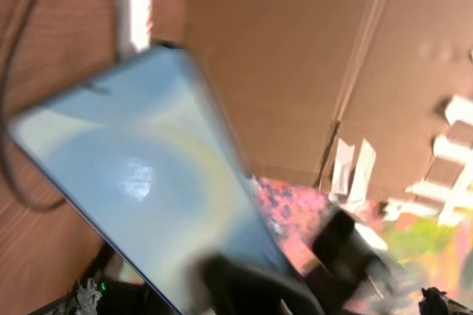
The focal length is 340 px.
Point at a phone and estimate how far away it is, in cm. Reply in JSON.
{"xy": [127, 141], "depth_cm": 15.4}
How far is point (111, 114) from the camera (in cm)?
14.8
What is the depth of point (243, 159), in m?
1.016
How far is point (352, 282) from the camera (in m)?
0.237
